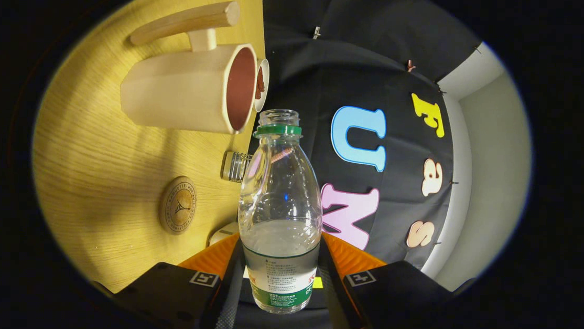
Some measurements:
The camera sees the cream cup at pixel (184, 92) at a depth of 8 cm.
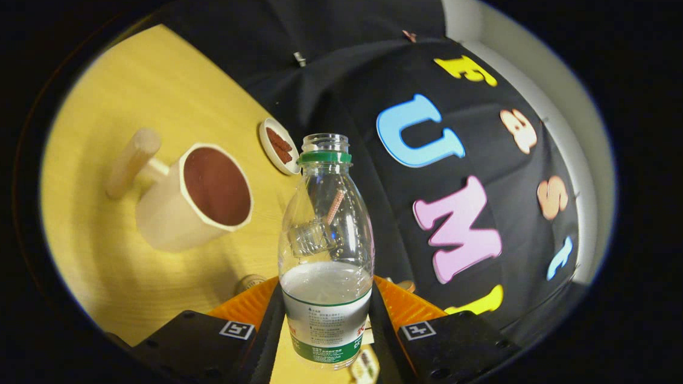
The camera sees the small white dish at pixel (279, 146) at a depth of 58 cm.
